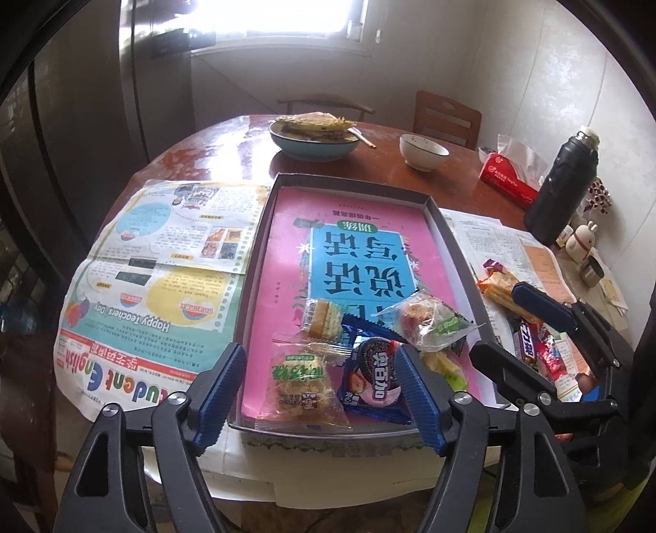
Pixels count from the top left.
Find the depth of pixel column 305, row 143. [metres] Just the number.
Answer: 0.388
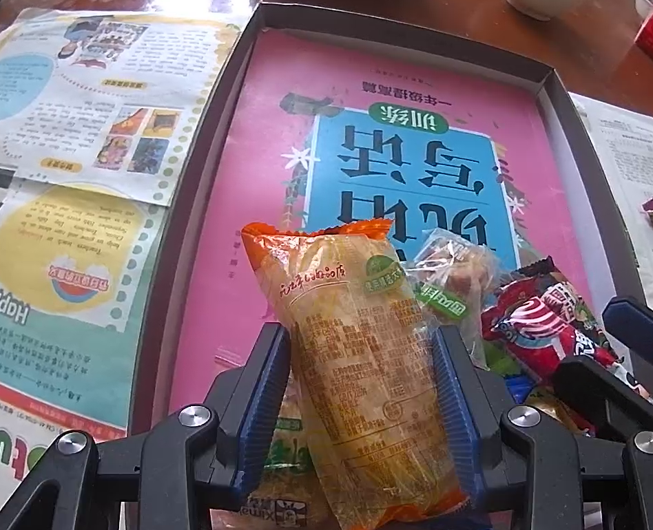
Find the depth of pixel column 335, row 55. [metres] Just the number.
Answer: 0.263
